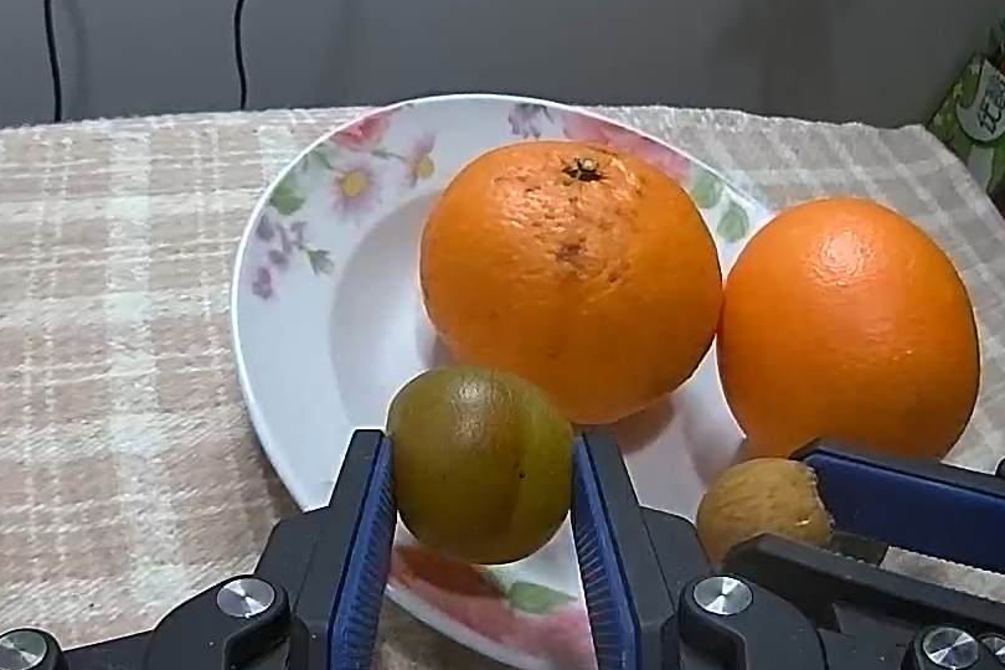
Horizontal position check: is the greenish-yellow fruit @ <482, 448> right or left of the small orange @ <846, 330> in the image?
left
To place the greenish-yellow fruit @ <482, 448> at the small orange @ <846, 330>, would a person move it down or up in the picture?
up
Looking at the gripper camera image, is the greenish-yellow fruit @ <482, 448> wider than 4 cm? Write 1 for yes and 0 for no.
0
